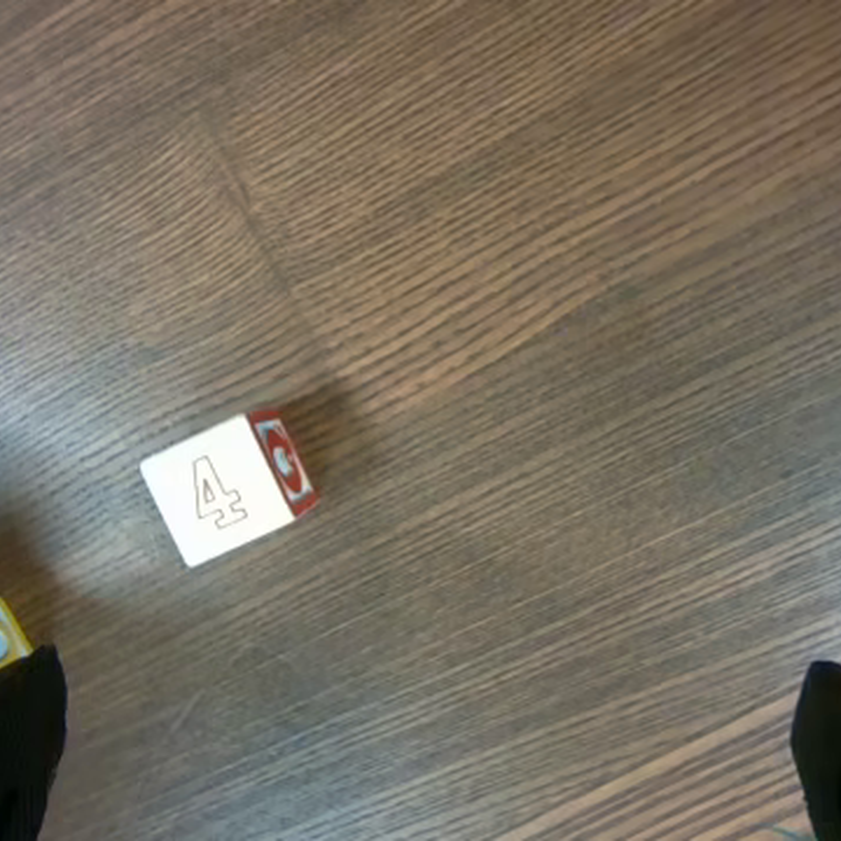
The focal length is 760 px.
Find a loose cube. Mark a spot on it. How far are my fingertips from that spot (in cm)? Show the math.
Where the fingertips would meet: at (427, 696), depth ≈ 9.5 cm
Loose cube: at (230, 494), depth ≈ 18.5 cm
Ahead = object depth - fingertip depth = 18.5 - 9.5 = 9.0 cm
Right of the fingertips ≈ -4.9 cm
Down from the fingertips ≈ -1.6 cm
Straight-line distance = sqrt(ahead^2 + right^2 + down^2) = sqrt(9.0^2 + (-4.9)^2 + (-1.6)^2) = 10.4 cm
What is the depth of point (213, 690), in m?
0.22
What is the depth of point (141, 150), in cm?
21.2
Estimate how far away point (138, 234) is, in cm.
21.4
